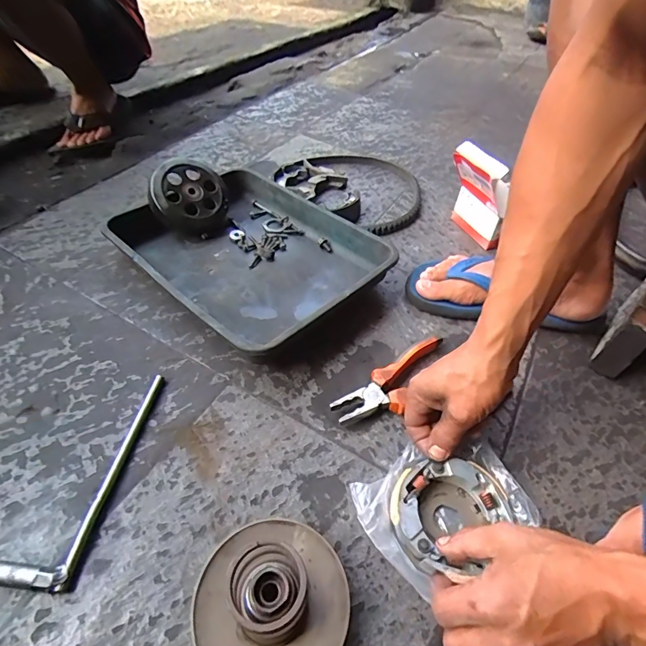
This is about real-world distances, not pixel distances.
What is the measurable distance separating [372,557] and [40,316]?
485mm

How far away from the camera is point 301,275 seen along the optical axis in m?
0.602

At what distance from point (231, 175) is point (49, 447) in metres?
0.496

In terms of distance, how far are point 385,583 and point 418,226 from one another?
0.533 meters

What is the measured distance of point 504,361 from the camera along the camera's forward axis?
1.188 feet

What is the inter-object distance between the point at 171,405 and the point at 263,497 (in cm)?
14.5

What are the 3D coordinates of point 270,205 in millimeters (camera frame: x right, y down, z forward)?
(-87, -197, 697)

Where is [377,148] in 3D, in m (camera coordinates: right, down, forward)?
(0.117, -0.375, 0.891)

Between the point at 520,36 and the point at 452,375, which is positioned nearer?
the point at 452,375

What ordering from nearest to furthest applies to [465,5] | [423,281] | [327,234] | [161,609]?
[161,609]
[423,281]
[327,234]
[465,5]

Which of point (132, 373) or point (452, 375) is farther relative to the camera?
point (132, 373)

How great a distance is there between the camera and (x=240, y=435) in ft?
1.445

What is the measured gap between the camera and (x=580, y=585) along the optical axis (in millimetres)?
273

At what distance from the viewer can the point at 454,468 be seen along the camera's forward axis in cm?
40.2

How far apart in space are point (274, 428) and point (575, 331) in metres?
0.420

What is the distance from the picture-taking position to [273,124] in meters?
0.934

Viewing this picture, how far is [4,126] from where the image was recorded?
36.59 inches

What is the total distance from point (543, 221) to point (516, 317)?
81 mm

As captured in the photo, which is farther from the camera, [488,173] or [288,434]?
[488,173]

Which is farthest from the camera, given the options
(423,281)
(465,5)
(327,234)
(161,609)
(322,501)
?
(465,5)

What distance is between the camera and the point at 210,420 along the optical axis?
0.449 meters

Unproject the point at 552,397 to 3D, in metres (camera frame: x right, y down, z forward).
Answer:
(0.274, 0.089, 0.495)

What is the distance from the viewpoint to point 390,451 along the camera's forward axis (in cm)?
43.7
